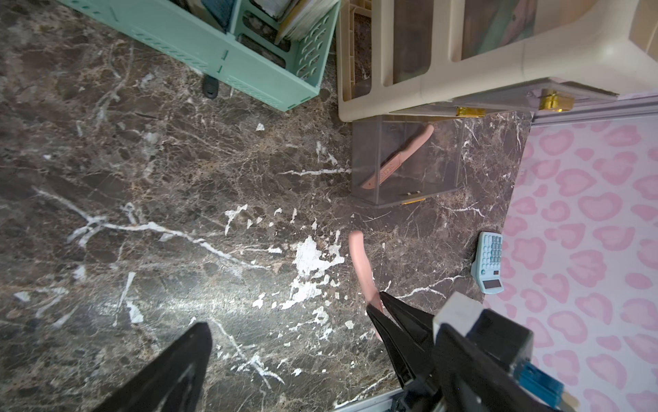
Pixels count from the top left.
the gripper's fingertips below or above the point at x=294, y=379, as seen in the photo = above
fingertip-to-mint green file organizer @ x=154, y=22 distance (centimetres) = 24
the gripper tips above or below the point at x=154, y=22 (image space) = below
